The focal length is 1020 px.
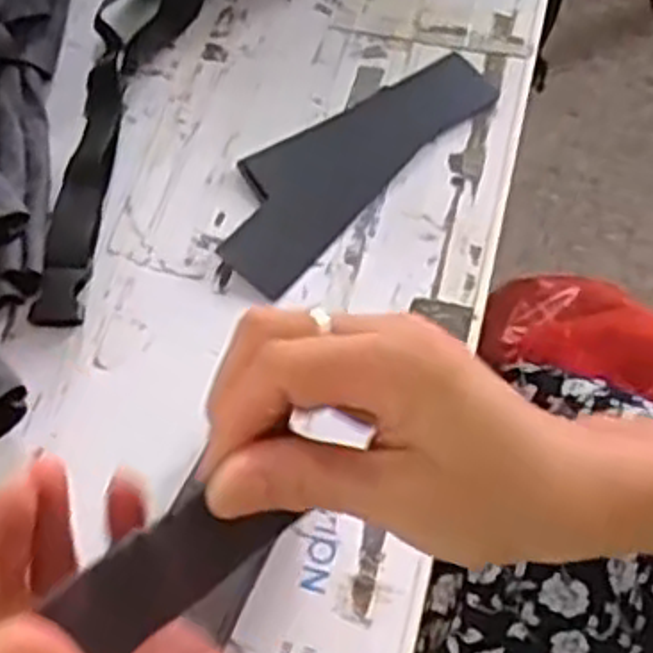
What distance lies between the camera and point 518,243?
58.74 inches

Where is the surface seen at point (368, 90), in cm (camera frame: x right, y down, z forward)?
(2.5, -14.3, 61.0)

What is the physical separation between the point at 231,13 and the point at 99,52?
0.293 ft

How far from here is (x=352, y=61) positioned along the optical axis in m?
0.622

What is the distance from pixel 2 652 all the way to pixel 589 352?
98.3 cm

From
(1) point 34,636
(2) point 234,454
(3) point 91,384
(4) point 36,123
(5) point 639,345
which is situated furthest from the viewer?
(5) point 639,345

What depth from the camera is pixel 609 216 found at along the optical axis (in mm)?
1508

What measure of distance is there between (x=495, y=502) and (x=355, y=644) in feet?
0.596

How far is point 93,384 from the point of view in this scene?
53.2cm

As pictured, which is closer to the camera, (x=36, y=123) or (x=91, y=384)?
(x=91, y=384)

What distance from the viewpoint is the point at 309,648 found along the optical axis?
1.551ft

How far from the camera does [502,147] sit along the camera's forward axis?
0.593 m

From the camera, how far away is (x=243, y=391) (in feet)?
1.017

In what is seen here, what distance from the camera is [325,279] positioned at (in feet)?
1.816

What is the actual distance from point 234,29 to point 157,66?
0.182 ft

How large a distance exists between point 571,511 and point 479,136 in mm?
318

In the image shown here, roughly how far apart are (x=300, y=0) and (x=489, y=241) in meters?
0.205

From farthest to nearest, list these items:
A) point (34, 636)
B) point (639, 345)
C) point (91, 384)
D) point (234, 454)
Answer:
point (639, 345) → point (91, 384) → point (234, 454) → point (34, 636)

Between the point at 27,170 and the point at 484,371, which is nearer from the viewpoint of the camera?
the point at 484,371

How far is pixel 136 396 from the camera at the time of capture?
0.529 meters

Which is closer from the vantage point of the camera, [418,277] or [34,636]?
[34,636]

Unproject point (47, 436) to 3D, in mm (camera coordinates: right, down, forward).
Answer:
(-142, 56, 519)

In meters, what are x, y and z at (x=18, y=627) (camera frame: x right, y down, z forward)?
(-0.082, 0.080, 0.276)
